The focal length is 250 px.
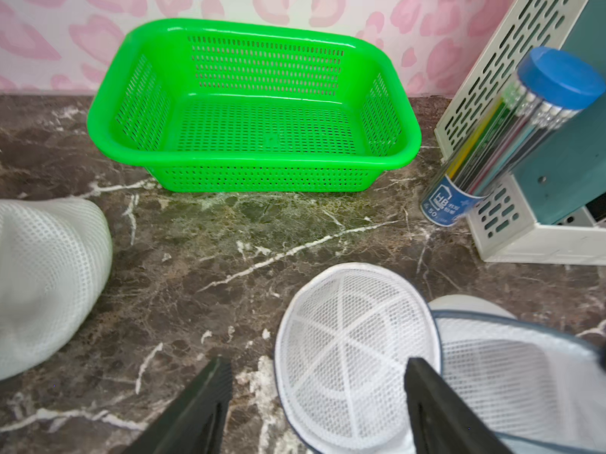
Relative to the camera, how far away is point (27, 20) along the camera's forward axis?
358 millimetres

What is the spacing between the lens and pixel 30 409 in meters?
0.233

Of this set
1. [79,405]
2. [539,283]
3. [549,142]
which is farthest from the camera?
[539,283]

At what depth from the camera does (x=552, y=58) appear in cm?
20.9

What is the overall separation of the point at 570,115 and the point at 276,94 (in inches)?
15.07

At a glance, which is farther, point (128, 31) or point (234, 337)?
point (128, 31)

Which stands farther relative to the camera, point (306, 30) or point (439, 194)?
point (306, 30)

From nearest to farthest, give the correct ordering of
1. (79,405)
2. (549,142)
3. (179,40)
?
(79,405), (549,142), (179,40)

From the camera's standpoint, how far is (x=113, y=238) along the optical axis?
0.313 m

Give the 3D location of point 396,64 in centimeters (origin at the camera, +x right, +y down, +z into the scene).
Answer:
(18.9, -30.6, 49.9)

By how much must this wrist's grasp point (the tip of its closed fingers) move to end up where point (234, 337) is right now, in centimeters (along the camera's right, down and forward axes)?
(-7.7, 5.8, 17.7)

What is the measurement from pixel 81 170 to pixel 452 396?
1.499 ft

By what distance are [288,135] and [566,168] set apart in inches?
13.69

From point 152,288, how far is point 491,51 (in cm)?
52.6

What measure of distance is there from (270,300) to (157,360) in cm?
11.9

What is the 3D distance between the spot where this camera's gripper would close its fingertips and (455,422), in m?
0.046

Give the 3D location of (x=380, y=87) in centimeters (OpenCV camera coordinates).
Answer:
(12.0, -20.2, 38.4)

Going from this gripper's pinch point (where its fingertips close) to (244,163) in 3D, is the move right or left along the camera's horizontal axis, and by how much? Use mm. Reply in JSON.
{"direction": "left", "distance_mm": 66}

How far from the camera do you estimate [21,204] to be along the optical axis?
22.1 centimetres

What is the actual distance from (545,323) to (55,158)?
676 millimetres

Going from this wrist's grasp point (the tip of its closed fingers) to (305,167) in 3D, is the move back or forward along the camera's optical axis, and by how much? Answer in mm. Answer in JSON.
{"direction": "forward", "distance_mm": 185}

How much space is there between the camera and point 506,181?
0.309 metres

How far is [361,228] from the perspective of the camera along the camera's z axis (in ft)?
1.146

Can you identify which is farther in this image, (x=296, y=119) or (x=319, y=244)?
(x=296, y=119)

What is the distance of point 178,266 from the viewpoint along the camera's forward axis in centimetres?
30.4

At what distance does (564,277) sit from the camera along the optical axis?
1.113 feet

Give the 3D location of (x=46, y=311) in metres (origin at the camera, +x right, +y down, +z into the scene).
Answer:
(-0.215, 0.067, 0.227)
